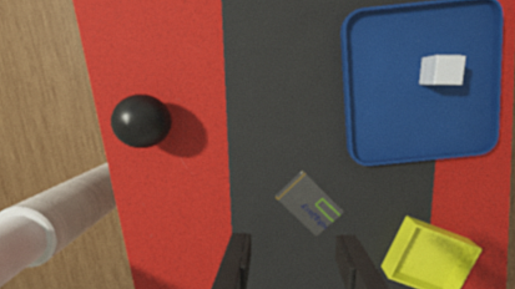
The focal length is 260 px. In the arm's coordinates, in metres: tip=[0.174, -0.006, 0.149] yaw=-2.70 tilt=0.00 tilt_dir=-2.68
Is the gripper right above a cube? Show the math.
Cube: at (442, 70)
Spot straight below the gripper: (279, 138)
Gap right in the picture ≈ 0.187 m
Gap up in the picture ≈ 0.092 m
Picture right, in the arm's axes = (cos(yaw), sin(yaw)) = (cos(-2.70), sin(-2.70)) = (-0.904, -0.427)
Picture up, in the arm's axes = (-sin(yaw), cos(yaw)) = (0.427, -0.904)
Move = gap right × picture right + gap up × picture up = 0.187 × (-0.904, -0.427) + 0.092 × (0.427, -0.904) = (-0.130, -0.163) m
New position = tip + move = (0.174, -0.006) + (-0.130, -0.163) = (0.044, -0.169) m
Length of the move = √((-0.130)² + (-0.163)²) = 0.208 m
Lined up (within 0.02 m)? 0.208 ≥ 0.02, so no
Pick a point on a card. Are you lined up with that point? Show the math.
Card: at (309, 203)
Spot straight below the gripper: (279, 138)
Gap right in the picture ≈ 0.045 m
Gap up in the picture ≈ -0.092 m
Picture right, in the arm's axes = (cos(yaw), sin(yaw)) = (cos(-2.70), sin(-2.70)) = (-0.904, -0.427)
Picture up, in the arm's axes = (-sin(yaw), cos(yaw)) = (0.427, -0.904)
Move = gap right × picture right + gap up × picture up = 0.045 × (-0.904, -0.427) + (-0.092) × (0.427, -0.904) = (-0.080, 0.064) m
New position = tip + move = (0.174, -0.006) + (-0.080, 0.064) = (0.094, 0.058) m
Length of the move = √((-0.080)² + 0.064²) = 0.102 m
Lined up (within 0.02 m)? 0.102 ≥ 0.02, so no
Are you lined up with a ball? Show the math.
Ball: at (141, 121)
Spot straight below the gripper: (279, 138)
Gap right in the picture ≈ -0.154 m
Gap up in the picture ≈ 0.030 m
Picture right, in the arm's axes = (cos(yaw), sin(yaw)) = (cos(-2.70), sin(-2.70)) = (-0.904, -0.427)
Picture up, in the arm's axes = (-sin(yaw), cos(yaw)) = (0.427, -0.904)
Move = gap right × picture right + gap up × picture up = -0.154 × (-0.904, -0.427) + 0.030 × (0.427, -0.904) = (0.152, 0.039) m
New position = tip + move = (0.174, -0.006) + (0.152, 0.039) = (0.326, 0.033) m
Length of the move = √(0.152² + 0.039²) = 0.157 m
Lined up (within 0.02 m)? 0.157 ≥ 0.02, so no
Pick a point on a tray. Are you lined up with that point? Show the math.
Tray: at (395, 94)
Spot straight below the gripper: (279, 138)
Gap right in the picture ≈ 0.152 m
Gap up in the picture ≈ 0.063 m
Picture right, in the arm's axes = (cos(yaw), sin(yaw)) = (cos(-2.70), sin(-2.70)) = (-0.904, -0.427)
Picture up, in the arm's axes = (-sin(yaw), cos(yaw)) = (0.427, -0.904)
Move = gap right × picture right + gap up × picture up = 0.152 × (-0.904, -0.427) + 0.063 × (0.427, -0.904) = (-0.111, -0.122) m
New position = tip + move = (0.174, -0.006) + (-0.111, -0.122) = (0.063, -0.128) m
Length of the move = √((-0.111)² + (-0.122)²) = 0.165 m
Lined up (within 0.02 m)? 0.165 ≥ 0.02, so no
